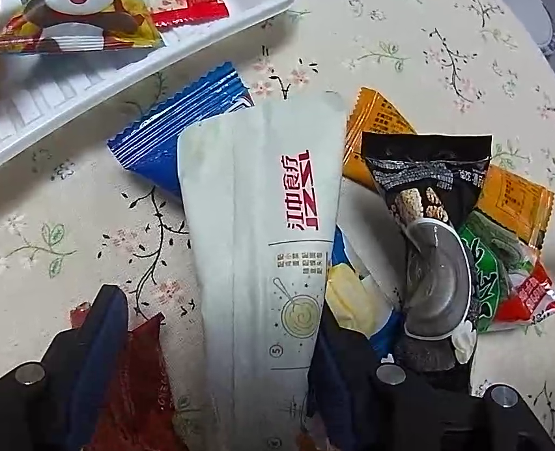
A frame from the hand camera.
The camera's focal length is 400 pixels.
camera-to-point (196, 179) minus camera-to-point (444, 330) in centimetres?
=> approx. -2.2 cm
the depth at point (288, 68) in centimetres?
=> approx. 18.8 cm
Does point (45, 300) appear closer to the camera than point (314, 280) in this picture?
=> no
